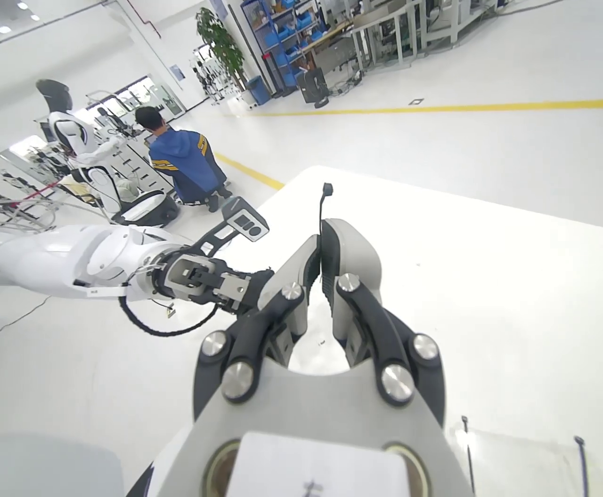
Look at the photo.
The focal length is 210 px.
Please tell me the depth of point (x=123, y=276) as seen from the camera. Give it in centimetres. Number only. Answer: 27.0
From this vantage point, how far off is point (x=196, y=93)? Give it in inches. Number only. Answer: 217.1
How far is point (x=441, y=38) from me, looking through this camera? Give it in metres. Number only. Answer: 2.988
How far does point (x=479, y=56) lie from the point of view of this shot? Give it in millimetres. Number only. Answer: 2338
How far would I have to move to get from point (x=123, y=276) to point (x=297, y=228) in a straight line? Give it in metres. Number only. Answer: 0.350
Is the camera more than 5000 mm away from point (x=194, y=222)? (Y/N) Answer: N
